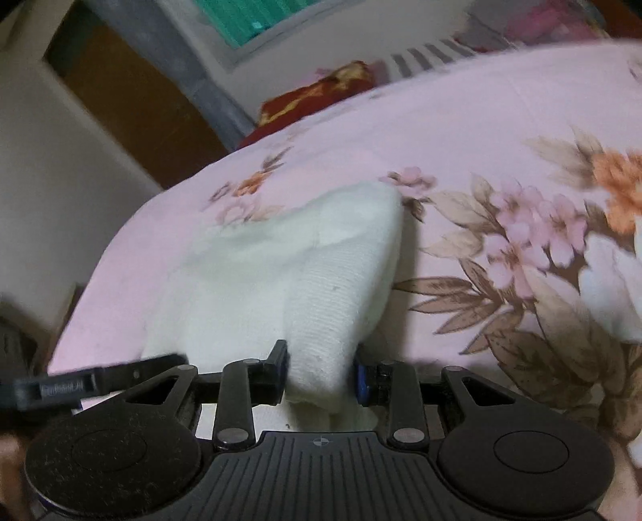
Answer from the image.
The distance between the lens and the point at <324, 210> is 17 cm.
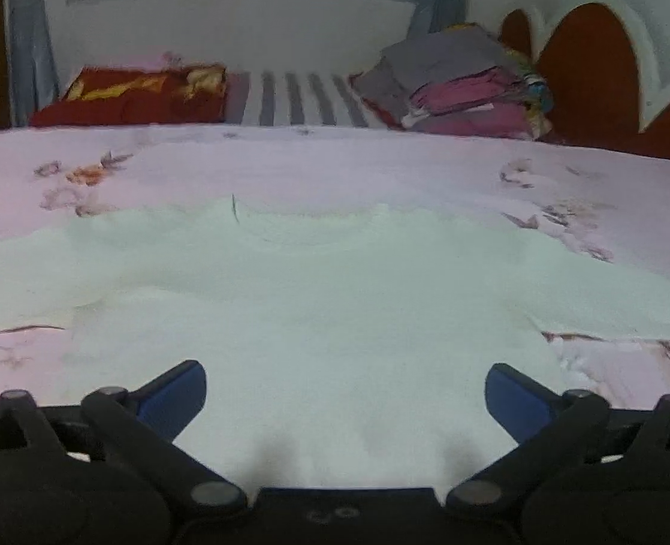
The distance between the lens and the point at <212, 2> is 150 cm.
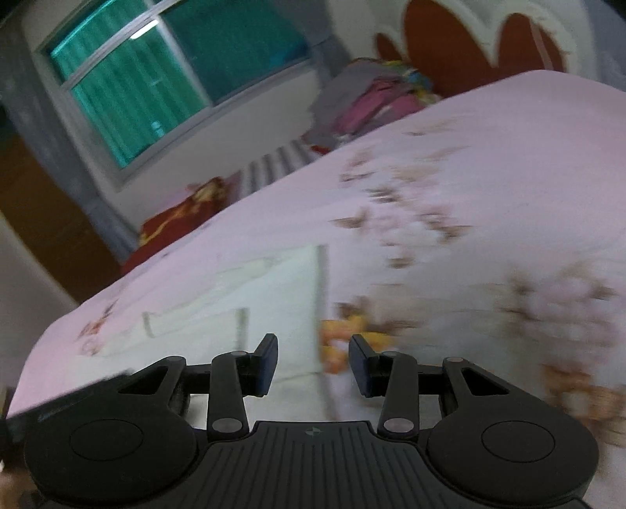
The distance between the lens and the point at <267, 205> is 46 cm.
